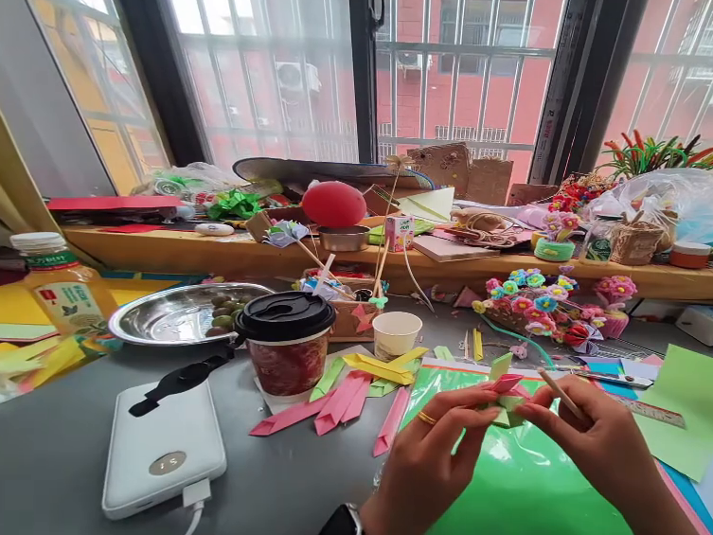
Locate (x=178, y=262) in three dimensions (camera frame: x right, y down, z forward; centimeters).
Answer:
(-37.0, -1.3, 82.7)

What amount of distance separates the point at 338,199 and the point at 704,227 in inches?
27.55

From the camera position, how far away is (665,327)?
1.463 feet

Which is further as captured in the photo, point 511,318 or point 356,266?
point 356,266

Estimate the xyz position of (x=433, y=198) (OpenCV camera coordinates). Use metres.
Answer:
(0.237, -0.288, 0.921)

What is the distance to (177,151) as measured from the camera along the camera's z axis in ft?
4.48

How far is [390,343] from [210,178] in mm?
1025

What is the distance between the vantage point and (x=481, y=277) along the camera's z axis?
556mm

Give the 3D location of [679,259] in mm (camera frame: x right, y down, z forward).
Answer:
(619, -22, 429)

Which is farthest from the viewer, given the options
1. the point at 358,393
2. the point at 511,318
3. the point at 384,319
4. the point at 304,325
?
the point at 511,318

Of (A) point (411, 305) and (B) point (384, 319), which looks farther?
(A) point (411, 305)

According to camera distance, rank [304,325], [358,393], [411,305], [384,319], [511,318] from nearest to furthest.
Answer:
[304,325] → [358,393] → [384,319] → [511,318] → [411,305]

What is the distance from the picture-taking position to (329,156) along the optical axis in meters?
1.26

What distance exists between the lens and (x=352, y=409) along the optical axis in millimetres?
343

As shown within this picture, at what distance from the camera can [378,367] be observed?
38.6 cm

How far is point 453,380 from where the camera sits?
362 millimetres

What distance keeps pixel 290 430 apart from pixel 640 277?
604 mm

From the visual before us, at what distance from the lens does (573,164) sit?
85.7 cm

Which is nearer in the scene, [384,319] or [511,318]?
[384,319]

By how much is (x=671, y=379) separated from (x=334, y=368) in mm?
437

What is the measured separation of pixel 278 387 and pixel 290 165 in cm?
87.1

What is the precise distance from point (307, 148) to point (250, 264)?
0.83 metres

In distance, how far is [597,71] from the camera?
0.73 meters
